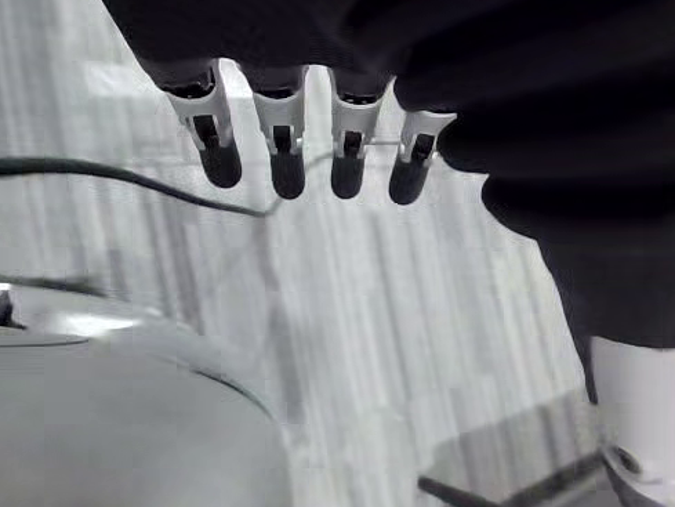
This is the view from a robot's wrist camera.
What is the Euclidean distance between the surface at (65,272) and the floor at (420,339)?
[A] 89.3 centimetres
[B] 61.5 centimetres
B
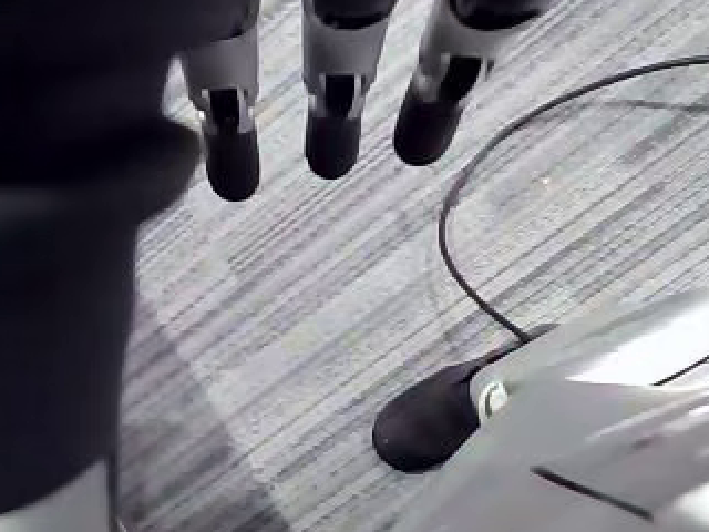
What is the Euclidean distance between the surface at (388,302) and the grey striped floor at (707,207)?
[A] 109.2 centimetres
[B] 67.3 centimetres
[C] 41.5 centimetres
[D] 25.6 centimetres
D
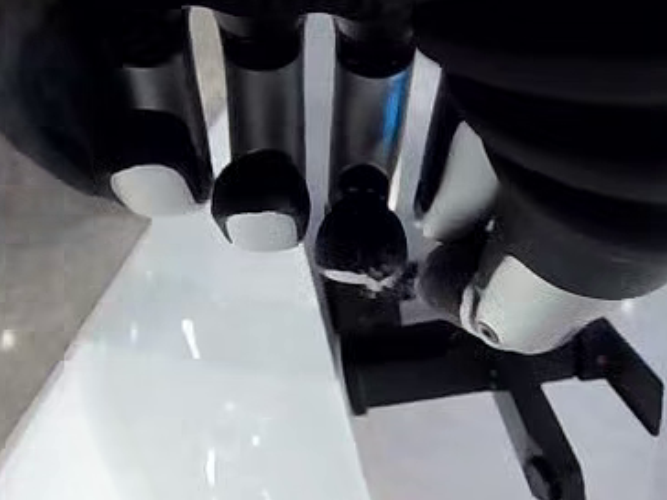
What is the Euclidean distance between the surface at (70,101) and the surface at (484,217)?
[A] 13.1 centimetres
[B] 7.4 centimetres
B
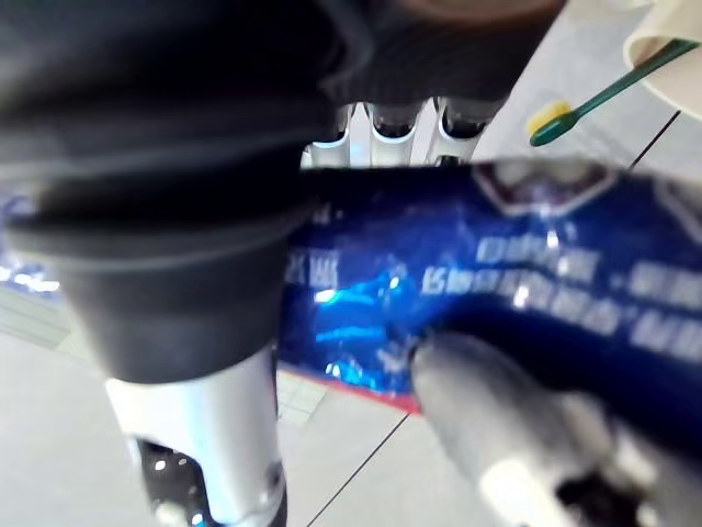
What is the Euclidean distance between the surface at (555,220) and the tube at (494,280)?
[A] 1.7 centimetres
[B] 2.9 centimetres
A
